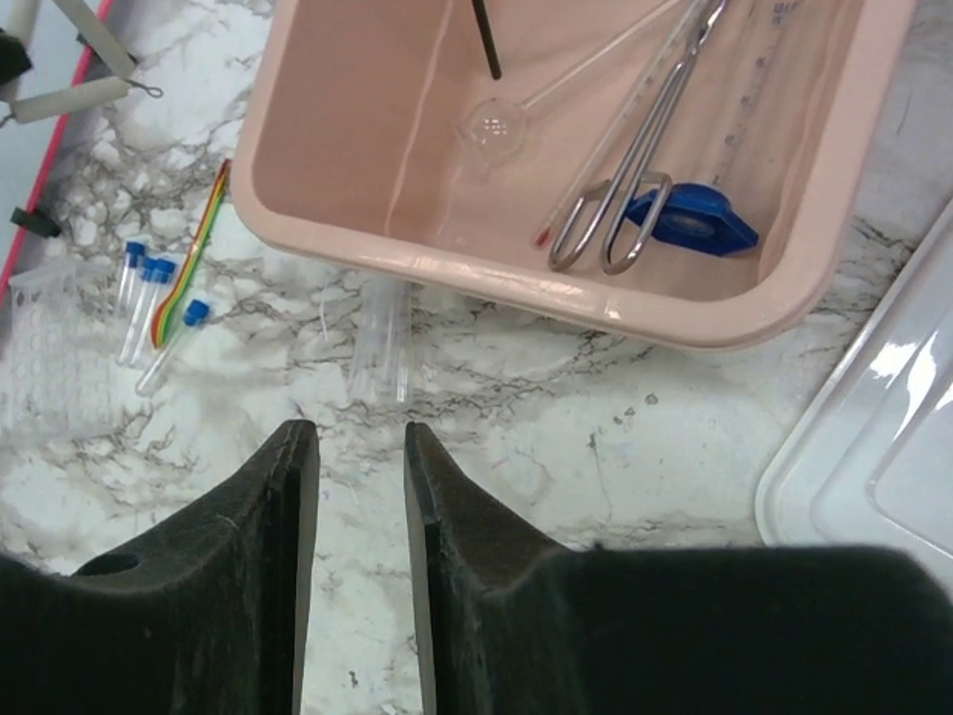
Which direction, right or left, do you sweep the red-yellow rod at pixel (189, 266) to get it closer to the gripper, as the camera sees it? Right.
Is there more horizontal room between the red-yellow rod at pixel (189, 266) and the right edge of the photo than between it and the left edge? Yes.
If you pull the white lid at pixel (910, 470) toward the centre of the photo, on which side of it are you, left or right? Left.
